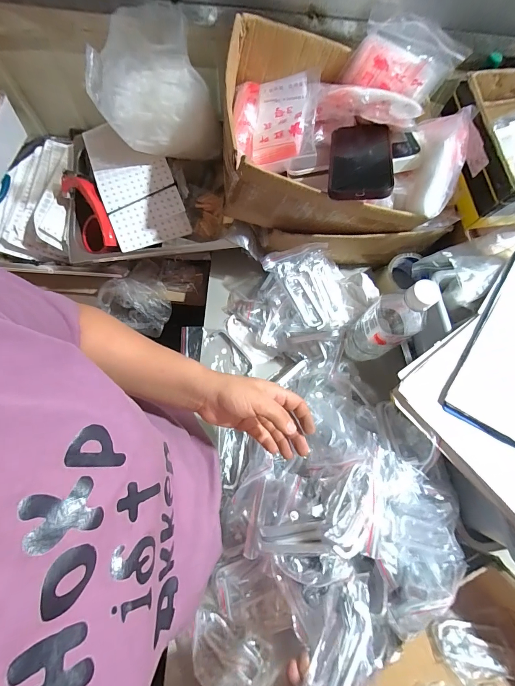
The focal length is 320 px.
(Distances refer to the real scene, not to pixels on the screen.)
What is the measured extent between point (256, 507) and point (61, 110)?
810 millimetres

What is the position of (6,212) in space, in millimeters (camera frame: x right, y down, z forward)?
(-479, -251, 610)

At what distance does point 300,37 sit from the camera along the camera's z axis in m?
0.475

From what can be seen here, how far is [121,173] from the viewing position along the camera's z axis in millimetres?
551

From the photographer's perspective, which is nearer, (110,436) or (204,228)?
(110,436)

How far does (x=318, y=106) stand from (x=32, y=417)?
53.1 cm

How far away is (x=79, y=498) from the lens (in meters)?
0.209

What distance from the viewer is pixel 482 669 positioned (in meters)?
0.434

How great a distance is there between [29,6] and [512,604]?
1.101m

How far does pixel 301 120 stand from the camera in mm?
456

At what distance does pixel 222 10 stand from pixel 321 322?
19.22 inches

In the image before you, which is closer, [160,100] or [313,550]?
[313,550]

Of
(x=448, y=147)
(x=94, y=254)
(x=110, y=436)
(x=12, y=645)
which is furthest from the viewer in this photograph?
(x=94, y=254)

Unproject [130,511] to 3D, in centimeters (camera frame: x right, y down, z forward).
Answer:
(-9.3, 12.4, 23.6)

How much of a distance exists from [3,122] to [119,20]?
0.300 meters

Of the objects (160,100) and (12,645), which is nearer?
(12,645)

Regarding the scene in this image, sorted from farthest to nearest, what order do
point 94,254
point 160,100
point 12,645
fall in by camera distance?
point 94,254 → point 160,100 → point 12,645

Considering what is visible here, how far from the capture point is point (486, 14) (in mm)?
450

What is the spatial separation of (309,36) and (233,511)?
2.319ft

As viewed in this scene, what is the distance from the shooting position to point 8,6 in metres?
0.467

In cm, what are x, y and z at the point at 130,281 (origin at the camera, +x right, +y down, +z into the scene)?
(-25.4, -12.3, 63.8)

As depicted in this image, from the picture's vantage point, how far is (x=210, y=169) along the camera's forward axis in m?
0.597

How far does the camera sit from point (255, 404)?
337 mm
